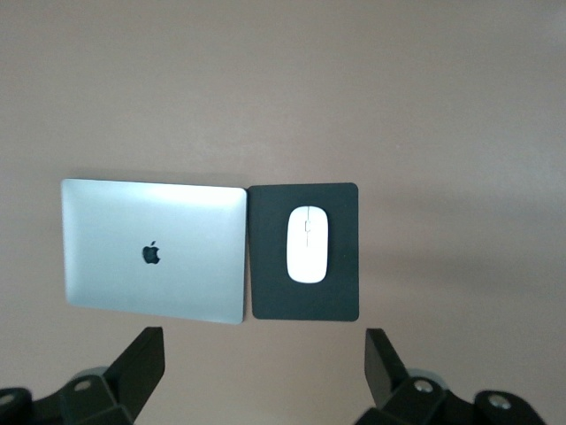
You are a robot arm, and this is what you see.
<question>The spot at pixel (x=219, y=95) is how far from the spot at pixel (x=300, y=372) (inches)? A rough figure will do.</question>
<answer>17 in</answer>
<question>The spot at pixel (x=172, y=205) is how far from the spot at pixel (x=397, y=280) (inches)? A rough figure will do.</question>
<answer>14 in</answer>
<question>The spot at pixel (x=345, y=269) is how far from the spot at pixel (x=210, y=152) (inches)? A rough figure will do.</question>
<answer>10 in</answer>
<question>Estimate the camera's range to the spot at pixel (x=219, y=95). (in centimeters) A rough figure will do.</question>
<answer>50 cm</answer>
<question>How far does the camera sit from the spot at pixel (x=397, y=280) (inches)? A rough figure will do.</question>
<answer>20 in</answer>
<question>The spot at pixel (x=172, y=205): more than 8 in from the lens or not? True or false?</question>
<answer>true</answer>
